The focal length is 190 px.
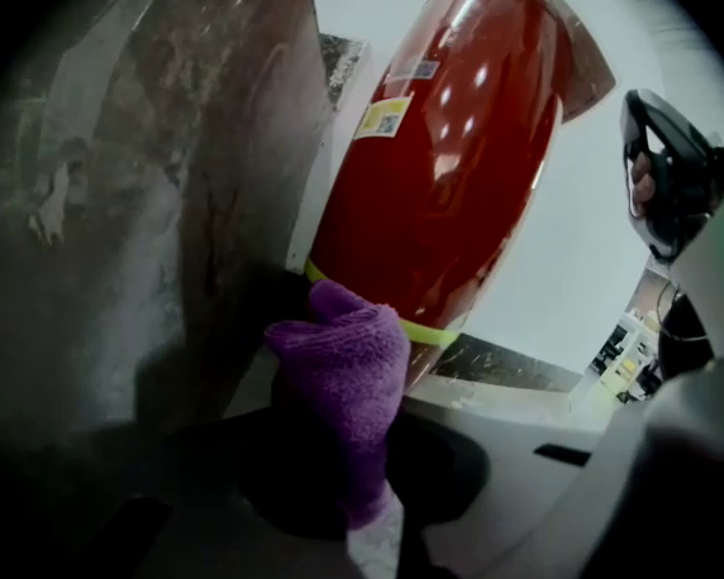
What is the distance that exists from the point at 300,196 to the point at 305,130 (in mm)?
65

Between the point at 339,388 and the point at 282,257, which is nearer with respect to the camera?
the point at 339,388

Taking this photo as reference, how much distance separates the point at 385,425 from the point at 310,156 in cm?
20.5

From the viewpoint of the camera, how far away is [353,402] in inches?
2.80

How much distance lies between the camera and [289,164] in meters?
0.12

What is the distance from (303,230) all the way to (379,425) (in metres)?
0.18

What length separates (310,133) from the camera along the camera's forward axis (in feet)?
0.41

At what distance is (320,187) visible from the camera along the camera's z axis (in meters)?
0.18

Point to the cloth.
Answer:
(344,382)

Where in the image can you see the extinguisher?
[452, 166]

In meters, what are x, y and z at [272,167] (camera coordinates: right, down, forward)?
(-0.052, -0.073, 0.097)

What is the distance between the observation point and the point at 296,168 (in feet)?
0.44

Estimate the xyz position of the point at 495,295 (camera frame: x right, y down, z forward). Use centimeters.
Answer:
(19.8, 0.7, 25.1)

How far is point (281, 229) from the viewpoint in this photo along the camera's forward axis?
0.505 feet

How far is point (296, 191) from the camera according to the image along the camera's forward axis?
6.09 inches

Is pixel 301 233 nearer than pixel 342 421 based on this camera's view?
No

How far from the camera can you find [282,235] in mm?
164
